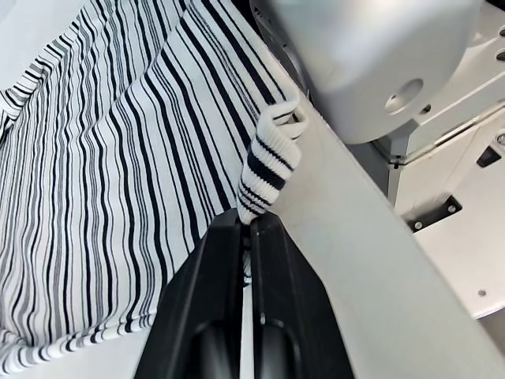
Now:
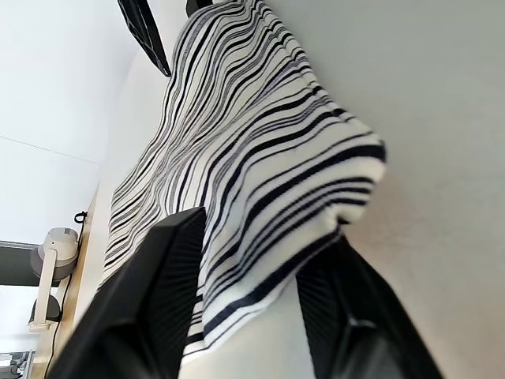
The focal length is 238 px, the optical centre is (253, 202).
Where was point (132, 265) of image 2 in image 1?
on the gripper
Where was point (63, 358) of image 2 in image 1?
on the gripper
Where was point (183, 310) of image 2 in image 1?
on the gripper
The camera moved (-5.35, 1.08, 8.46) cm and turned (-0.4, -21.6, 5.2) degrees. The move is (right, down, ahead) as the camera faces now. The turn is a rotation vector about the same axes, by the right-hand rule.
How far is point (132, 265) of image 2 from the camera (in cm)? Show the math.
Match in image 1: it moves with the camera, so can't triangulate
Depth ≈ 6.1 cm
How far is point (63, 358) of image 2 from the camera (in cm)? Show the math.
Match in image 1: it moves with the camera, so can't triangulate
Depth ≈ 4.5 cm
